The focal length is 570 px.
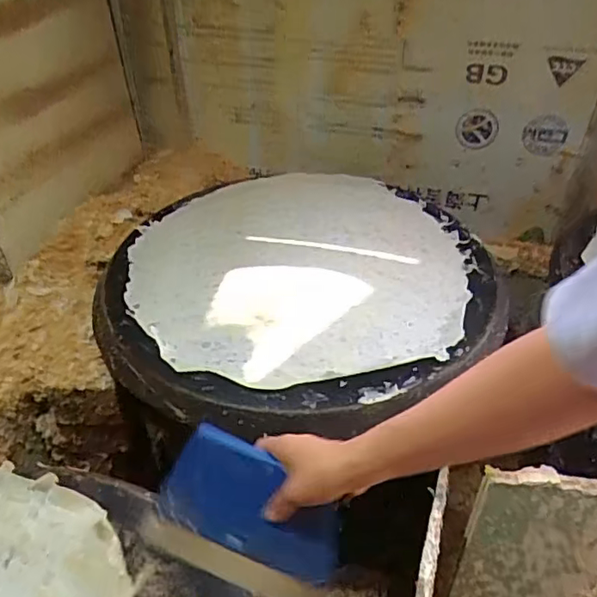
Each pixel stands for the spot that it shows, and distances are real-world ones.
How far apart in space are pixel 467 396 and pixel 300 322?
0.347m

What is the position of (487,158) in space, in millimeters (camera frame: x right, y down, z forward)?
(413, -306, 1238)

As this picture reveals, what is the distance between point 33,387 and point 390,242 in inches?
23.45

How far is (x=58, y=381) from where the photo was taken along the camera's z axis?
80.9cm

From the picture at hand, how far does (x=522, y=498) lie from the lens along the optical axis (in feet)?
2.361

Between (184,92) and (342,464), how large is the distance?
1.018m

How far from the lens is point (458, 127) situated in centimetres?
116.1

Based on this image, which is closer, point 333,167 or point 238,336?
point 238,336

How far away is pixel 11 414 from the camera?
856 mm

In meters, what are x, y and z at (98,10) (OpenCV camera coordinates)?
(-0.389, -0.559, 1.100)

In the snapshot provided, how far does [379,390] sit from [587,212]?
35.01 inches

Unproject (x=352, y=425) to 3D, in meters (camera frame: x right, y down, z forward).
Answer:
(0.064, 0.150, 0.671)

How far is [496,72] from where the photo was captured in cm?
114.7

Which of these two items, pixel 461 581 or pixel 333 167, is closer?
pixel 461 581

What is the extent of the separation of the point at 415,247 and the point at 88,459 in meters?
0.639

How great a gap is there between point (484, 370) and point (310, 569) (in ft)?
2.196

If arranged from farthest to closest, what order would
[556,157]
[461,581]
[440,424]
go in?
1. [556,157]
2. [461,581]
3. [440,424]

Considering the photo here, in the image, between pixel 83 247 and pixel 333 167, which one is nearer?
pixel 83 247

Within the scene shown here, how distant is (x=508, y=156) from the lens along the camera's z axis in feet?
4.120

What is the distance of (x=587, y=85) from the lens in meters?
1.094

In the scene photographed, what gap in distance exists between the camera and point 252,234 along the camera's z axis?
919 millimetres

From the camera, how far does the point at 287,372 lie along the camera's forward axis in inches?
27.90

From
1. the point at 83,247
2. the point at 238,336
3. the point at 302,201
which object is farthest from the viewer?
the point at 83,247
